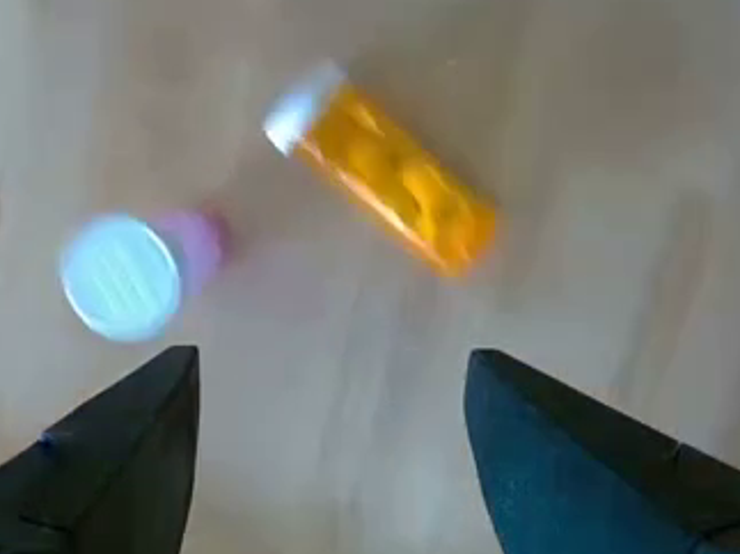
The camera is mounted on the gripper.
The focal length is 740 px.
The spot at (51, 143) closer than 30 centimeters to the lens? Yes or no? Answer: Yes
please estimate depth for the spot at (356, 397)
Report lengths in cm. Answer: 22.7 centimeters
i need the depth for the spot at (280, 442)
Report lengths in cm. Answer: 23.0 centimeters
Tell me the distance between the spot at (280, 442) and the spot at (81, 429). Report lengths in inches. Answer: 6.3 inches
